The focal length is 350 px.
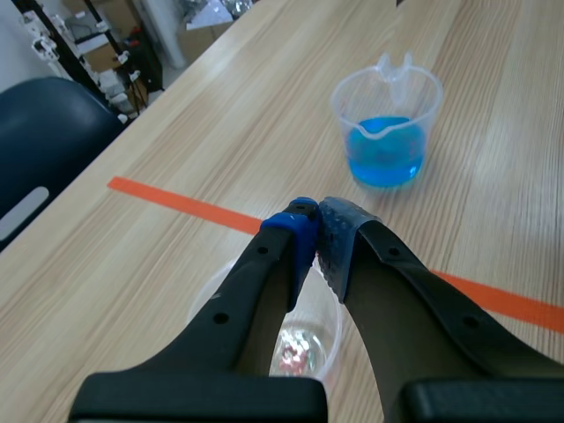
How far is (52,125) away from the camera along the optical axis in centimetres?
56.4

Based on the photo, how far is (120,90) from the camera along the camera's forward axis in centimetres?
192.3

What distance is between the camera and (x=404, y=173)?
1.046 feet

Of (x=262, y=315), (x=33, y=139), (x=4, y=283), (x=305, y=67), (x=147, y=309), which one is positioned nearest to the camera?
(x=262, y=315)

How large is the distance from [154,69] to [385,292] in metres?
2.406

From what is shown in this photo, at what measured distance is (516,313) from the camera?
0.809 ft

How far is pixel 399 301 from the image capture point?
0.256ft

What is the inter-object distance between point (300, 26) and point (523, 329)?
1.867 feet

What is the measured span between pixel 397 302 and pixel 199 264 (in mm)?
283

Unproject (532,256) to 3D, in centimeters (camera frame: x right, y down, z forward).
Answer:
(19.6, 3.1, 27.1)

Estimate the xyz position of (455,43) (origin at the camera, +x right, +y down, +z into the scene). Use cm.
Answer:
(23.3, -23.9, 47.1)

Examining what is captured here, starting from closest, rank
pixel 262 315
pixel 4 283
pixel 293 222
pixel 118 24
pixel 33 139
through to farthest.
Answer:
pixel 262 315 → pixel 293 222 → pixel 4 283 → pixel 33 139 → pixel 118 24

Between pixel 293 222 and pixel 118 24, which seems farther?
pixel 118 24

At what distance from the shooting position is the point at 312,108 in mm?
452

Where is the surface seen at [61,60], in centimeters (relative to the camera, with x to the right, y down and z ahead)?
(-105.5, -74.3, 161.6)

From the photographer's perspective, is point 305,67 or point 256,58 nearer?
point 305,67

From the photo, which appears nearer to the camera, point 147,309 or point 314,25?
point 147,309

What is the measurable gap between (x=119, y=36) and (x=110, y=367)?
251.2 cm

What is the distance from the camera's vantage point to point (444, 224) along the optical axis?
1.003ft

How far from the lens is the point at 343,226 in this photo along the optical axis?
10.6 cm

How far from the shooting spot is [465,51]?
1.490ft

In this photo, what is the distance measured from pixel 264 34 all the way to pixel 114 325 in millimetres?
534

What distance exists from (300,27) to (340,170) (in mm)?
365
